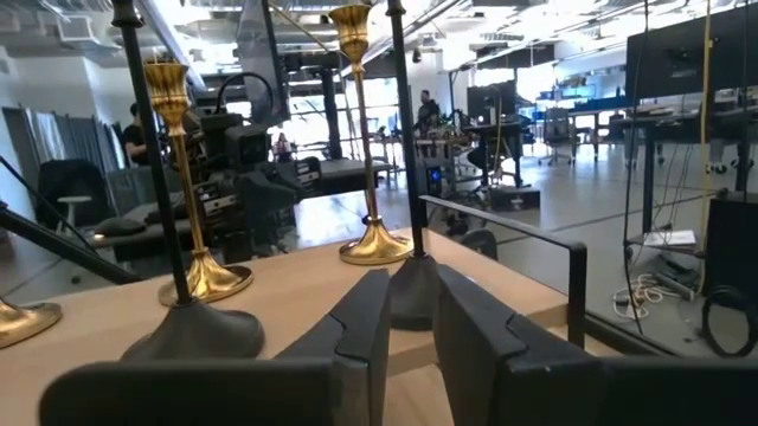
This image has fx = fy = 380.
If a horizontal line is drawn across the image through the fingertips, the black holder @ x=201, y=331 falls below it.
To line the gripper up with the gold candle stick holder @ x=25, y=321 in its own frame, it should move 24.4 cm left and 9.9 cm down.
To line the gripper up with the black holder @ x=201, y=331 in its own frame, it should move 10.0 cm left and 7.0 cm down.
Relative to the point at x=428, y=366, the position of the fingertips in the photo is higher.
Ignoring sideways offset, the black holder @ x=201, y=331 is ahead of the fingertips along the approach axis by 6.6 cm.
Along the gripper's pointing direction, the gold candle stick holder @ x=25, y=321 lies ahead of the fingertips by 11.5 cm.
